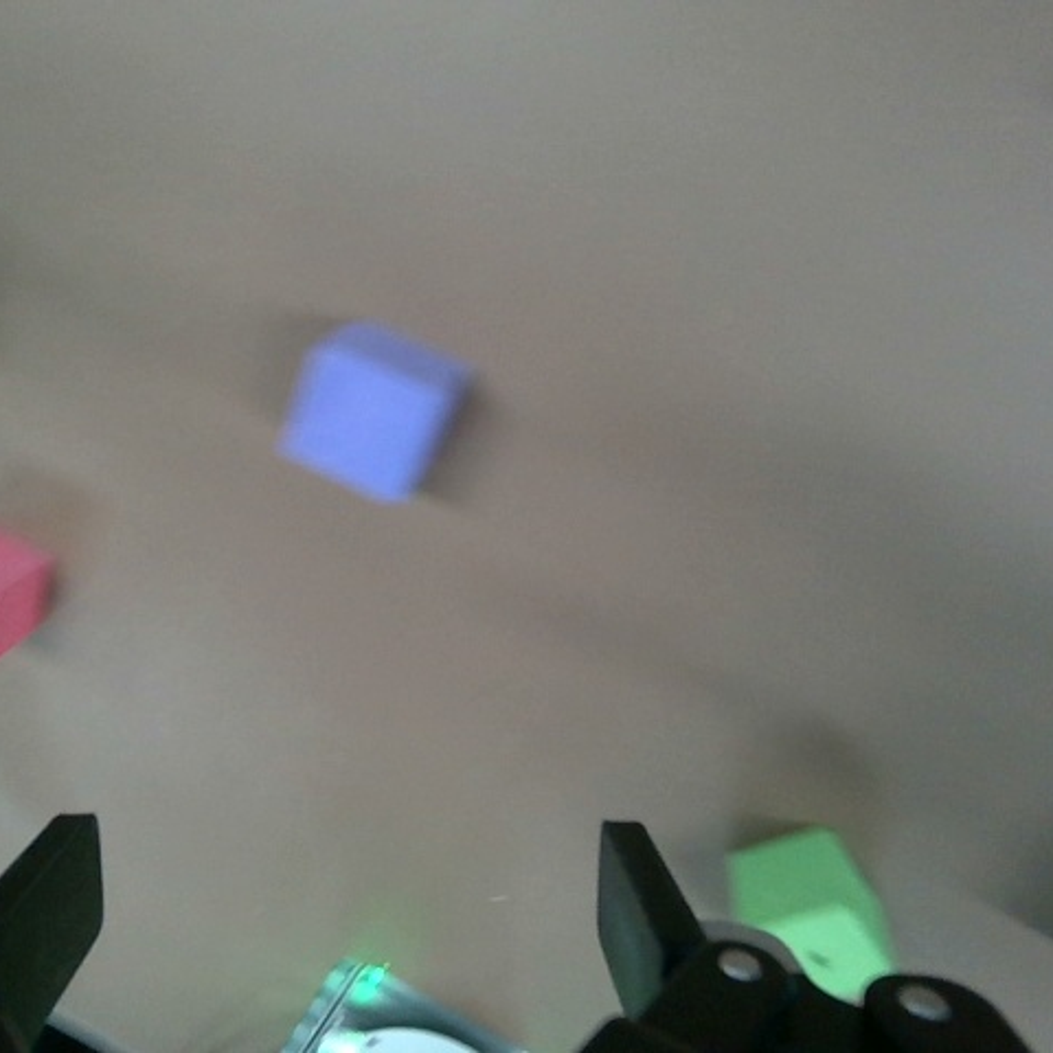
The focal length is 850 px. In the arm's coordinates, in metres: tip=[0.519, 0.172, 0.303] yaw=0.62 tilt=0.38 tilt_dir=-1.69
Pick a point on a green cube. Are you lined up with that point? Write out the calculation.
Green cube: at (808, 900)
Going straight down, the gripper lands at: (538, 424)
Error right in the picture ≈ 0.159 m
Error up in the picture ≈ -0.235 m
Picture right, in the arm's axes = (cos(yaw), sin(yaw)) = (cos(0.62), sin(0.62)) = (0.814, 0.581)
Picture up, in the arm's axes = (-sin(yaw), cos(yaw)) = (-0.581, 0.814)
Move = error right · picture right + error up · picture up = 0.159 · (0.814, 0.581) + (-0.235) · (-0.581, 0.814) = (0.266, -0.099) m
Goal = tip + move = (0.519, 0.172) + (0.266, -0.099) = (0.785, 0.073) m
Distance to move = √(0.266² + (-0.099)²) = 0.284 m
Lined up (within 0.02 m)? 0.284 ≥ 0.02, so no
